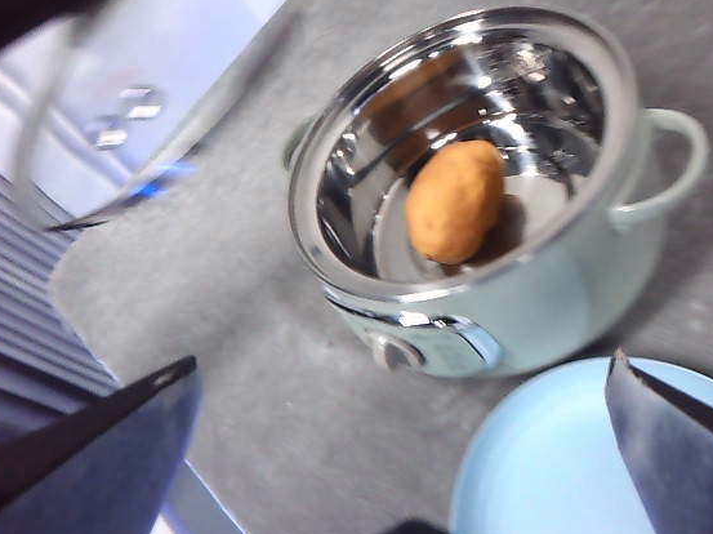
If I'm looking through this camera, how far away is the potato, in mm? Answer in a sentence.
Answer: The camera's distance to the potato comes out to 386 millimetres.
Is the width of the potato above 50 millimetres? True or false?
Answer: True.
